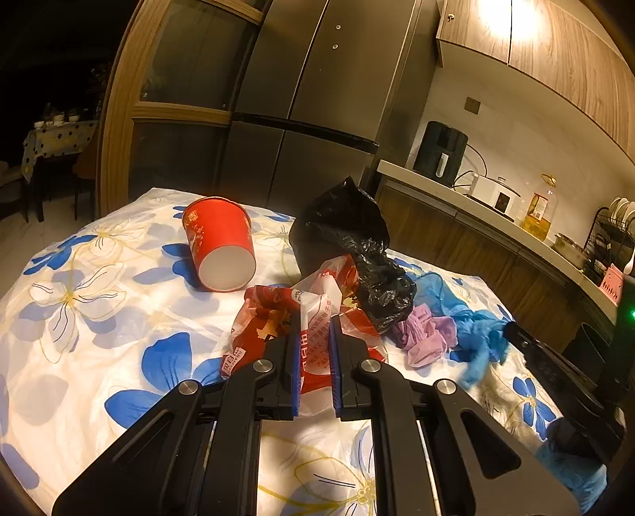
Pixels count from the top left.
Input: Does pixel (251, 73) or the red-and-white wrapper located at (278, 318) sit farther from the camera?
Output: Pixel (251, 73)
Input: Which lies at a shorter distance from the camera: pixel (331, 348) or pixel (415, 90)?
Output: Pixel (331, 348)
Input: Find which of pixel (502, 187) and pixel (398, 286) lies farther from the camera.
Output: Pixel (502, 187)
